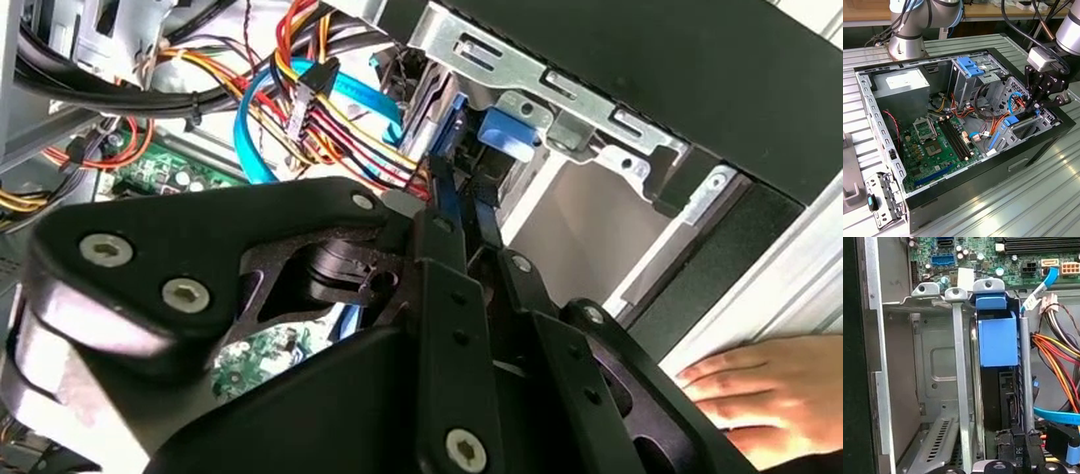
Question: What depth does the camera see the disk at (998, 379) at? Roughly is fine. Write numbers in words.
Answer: Seventeen centimetres.

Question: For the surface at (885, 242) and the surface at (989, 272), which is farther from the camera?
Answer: The surface at (989, 272).

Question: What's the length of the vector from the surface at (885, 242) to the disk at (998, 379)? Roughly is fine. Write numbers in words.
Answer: Fifteen centimetres.

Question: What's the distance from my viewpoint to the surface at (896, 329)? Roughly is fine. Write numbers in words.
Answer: Twenty-six centimetres.

